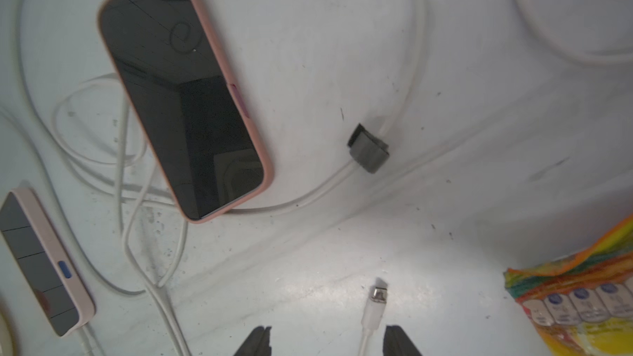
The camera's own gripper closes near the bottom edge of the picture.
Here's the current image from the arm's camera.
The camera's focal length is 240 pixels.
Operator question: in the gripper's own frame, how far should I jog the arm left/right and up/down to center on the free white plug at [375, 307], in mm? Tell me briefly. Move 29 millimetres right and 30 millimetres down.
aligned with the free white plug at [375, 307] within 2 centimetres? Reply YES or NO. NO
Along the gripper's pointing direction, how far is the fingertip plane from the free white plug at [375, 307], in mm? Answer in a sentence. For the fingertips to be even with the free white plug at [375, 307], the arm must advance 41 millimetres.
